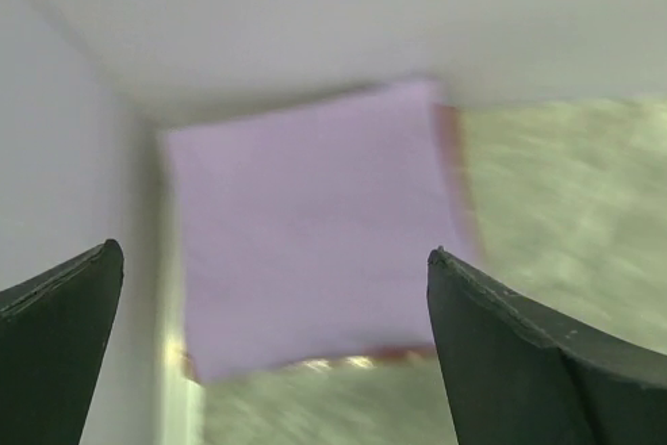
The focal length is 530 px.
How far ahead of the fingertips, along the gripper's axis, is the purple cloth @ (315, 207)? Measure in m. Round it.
0.20 metres

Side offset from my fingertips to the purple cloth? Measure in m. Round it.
right by 0.02 metres

